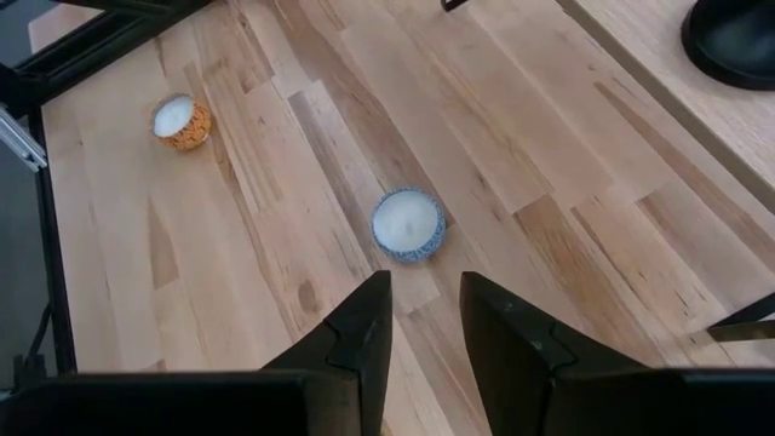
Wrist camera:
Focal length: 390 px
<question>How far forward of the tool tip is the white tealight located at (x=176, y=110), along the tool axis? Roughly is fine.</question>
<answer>35 cm</answer>
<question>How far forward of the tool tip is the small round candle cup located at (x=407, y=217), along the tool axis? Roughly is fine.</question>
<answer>22 cm</answer>
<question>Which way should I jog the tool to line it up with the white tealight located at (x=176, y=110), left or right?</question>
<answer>left</answer>
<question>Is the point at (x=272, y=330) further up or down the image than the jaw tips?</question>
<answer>down</answer>
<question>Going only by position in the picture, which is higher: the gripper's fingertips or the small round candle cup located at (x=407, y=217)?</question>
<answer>the small round candle cup located at (x=407, y=217)</answer>
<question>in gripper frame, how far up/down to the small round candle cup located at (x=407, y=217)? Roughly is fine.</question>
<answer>down 6 cm</answer>
